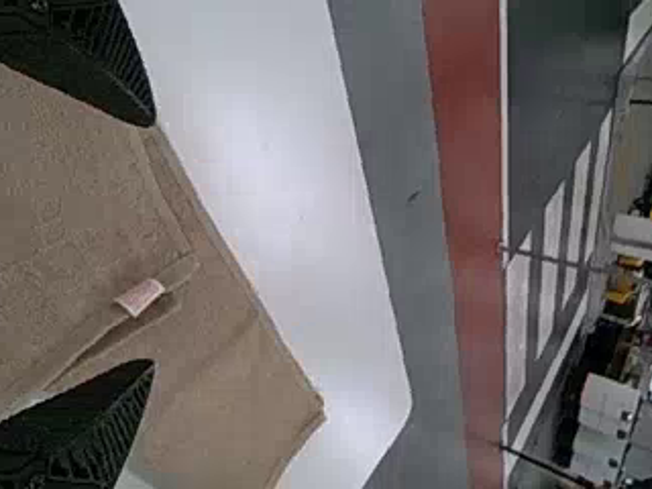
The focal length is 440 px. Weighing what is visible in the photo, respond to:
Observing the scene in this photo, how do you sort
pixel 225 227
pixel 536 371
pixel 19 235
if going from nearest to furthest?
pixel 19 235 < pixel 225 227 < pixel 536 371

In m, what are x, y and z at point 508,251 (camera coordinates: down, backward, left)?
(0.053, -3.232, -1.347)

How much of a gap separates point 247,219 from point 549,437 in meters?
7.68

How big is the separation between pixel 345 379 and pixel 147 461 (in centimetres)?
28.3

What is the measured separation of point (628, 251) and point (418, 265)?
527.2 cm

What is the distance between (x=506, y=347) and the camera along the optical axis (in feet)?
13.09

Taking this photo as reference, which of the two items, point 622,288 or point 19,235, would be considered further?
point 622,288

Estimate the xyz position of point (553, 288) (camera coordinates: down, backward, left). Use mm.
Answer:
(480, -4772, -2486)

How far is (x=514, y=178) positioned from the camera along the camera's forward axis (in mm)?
3154

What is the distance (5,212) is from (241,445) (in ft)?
1.06

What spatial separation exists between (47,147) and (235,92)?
0.15 m

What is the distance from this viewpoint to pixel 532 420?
556.8cm

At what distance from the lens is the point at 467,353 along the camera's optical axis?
3331mm

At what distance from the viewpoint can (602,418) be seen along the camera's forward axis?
6.77m

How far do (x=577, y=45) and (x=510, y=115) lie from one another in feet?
4.61

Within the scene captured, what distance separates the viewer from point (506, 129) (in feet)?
9.36

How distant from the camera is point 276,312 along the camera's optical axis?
0.46 metres

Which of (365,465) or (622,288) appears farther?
(622,288)

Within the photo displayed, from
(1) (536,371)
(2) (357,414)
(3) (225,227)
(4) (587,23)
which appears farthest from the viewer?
(1) (536,371)

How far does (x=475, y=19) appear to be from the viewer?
2.30m

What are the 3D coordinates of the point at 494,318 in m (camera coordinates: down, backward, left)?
(0.606, -3.568, -1.369)

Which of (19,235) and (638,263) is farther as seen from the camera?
(638,263)

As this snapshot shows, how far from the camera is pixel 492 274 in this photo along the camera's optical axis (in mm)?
3285
